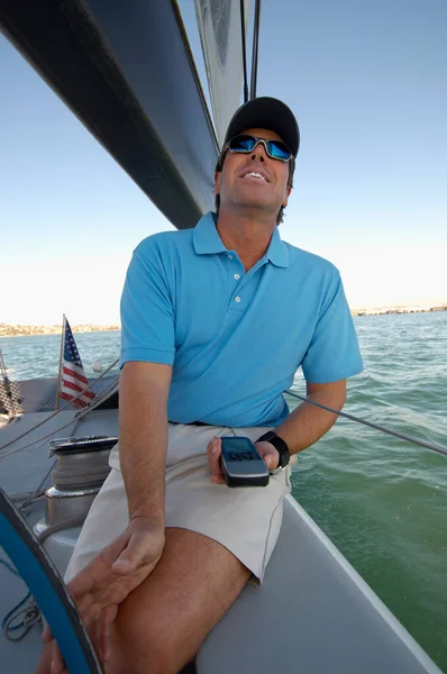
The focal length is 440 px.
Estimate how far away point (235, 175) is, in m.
0.980
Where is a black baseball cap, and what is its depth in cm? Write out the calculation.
Location: (266, 120)
Edges: (234, 115), (299, 129)
Apparent size = √((299 - 234)² + (129 - 115)²) = 66 px
Actual size ≈ 15.6 cm
Distance from the camera = focal length · actual size / apparent size = 440 · 15.6 / 66 = 104.0 cm
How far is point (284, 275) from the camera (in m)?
0.944
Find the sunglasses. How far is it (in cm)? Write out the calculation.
Location: (254, 142)
Edges: (228, 142), (291, 152)
Apparent size = √((291 - 228)² + (152 - 142)²) = 64 px
Actual size ≈ 14.8 cm
Distance from the camera = focal length · actual size / apparent size = 440 · 14.8 / 64 = 101.8 cm
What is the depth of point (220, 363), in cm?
88.6
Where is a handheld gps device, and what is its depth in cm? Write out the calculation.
Location: (243, 463)
Edges: (224, 437), (260, 485)
Apparent size = √((260 - 224)² + (485 - 437)²) = 60 px
Actual size ≈ 9.5 cm
Distance from the camera = focal length · actual size / apparent size = 440 · 9.5 / 60 = 69.7 cm
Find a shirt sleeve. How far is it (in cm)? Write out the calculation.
Location: (147, 311)
Edges: (146, 239), (148, 361)
Apparent size = √((148 - 146)² + (361 - 239)²) = 122 px
Actual size ≈ 23.7 cm
Distance from the camera = focal length · actual size / apparent size = 440 · 23.7 / 122 = 85.5 cm
